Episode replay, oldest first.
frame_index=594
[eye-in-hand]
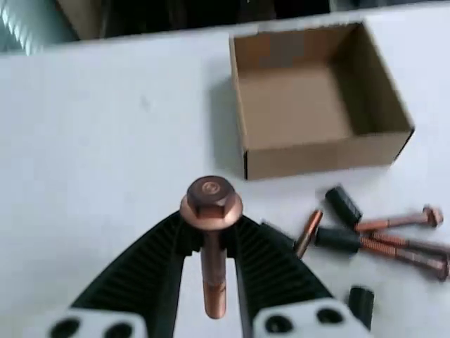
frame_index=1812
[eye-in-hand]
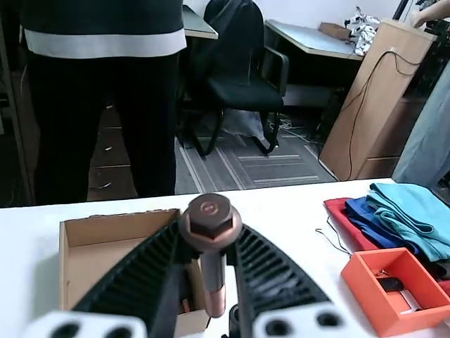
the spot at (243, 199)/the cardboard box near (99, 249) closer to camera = The cardboard box near (99, 249).
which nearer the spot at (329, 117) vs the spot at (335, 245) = The spot at (335, 245).
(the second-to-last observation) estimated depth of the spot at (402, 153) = 0.324 meters.
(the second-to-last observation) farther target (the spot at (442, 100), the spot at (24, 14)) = The spot at (24, 14).
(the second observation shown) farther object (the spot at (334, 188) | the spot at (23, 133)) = The spot at (23, 133).
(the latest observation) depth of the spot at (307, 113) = 2.506 meters.
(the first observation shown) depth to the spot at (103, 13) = 1.197 meters.
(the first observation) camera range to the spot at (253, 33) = 0.353 meters.
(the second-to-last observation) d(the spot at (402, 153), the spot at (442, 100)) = 0.090 meters.
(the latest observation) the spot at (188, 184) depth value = 1.541 meters.
